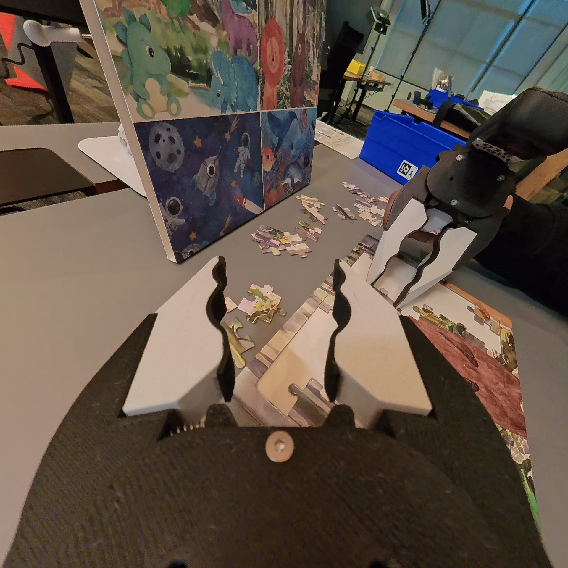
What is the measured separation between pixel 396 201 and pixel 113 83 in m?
0.243

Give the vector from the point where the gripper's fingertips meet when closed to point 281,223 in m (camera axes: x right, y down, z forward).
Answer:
(-0.003, -0.066, 0.166)

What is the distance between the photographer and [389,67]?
482.1cm

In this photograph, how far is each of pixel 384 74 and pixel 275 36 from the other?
252.29 inches

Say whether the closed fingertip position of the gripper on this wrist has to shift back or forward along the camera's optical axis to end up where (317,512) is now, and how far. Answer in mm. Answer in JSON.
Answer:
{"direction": "back", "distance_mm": 111}

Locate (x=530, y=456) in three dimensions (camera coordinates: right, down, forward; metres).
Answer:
(0.198, 0.138, 0.191)

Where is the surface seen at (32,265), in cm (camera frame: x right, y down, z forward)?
(-19.4, -1.4, 18.4)

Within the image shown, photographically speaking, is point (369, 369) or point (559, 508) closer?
point (369, 369)

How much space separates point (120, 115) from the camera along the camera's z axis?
0.154 m

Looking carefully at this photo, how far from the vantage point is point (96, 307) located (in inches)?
6.95

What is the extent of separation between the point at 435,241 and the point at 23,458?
0.337 metres

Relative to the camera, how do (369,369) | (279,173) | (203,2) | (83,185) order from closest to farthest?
(369,369) → (203,2) → (83,185) → (279,173)

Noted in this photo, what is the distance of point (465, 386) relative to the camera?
67 millimetres

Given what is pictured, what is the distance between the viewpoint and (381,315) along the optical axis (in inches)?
3.58

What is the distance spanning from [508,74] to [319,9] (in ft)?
22.574

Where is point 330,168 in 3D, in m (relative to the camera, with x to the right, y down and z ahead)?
(0.099, -0.248, 0.511)

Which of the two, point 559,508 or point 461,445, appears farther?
point 559,508

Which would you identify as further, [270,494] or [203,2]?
[203,2]

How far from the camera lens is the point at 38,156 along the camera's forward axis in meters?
0.275

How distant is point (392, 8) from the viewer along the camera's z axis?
4.488 m

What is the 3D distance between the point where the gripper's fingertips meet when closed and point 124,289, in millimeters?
136

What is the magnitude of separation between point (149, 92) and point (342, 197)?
1.104 ft

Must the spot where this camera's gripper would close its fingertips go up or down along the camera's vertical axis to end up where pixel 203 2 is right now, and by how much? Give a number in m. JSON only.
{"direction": "up", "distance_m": 0.185}

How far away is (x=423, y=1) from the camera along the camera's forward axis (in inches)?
139.55

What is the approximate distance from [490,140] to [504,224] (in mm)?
171

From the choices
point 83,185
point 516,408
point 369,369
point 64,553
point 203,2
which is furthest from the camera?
point 83,185

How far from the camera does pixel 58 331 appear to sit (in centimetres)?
15.9
